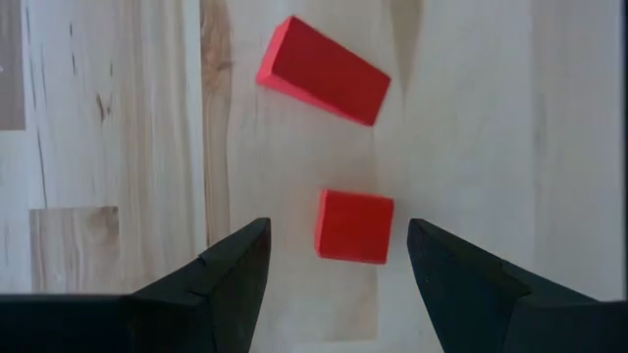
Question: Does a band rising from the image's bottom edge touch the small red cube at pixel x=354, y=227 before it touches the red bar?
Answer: yes

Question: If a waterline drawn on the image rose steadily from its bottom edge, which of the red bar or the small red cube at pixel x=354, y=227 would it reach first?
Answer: the small red cube

